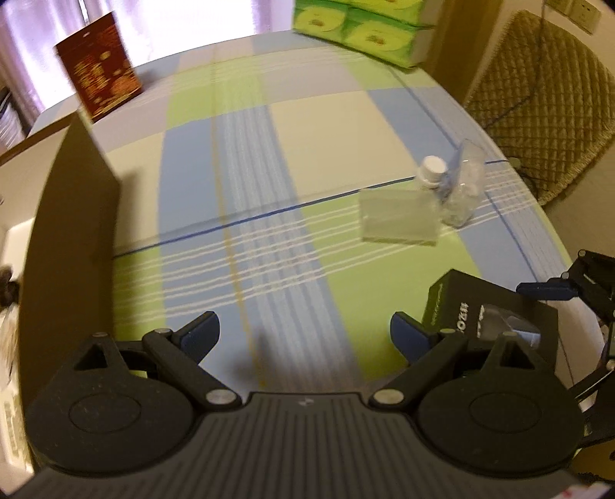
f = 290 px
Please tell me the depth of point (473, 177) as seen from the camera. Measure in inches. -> 9.4 in, roughly.
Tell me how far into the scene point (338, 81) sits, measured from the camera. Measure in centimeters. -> Point (338, 81) sits about 39.1 cm away.
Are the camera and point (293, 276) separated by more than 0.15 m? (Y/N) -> Y
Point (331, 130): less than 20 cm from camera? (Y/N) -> N
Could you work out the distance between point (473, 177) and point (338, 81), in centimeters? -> 26.7 cm
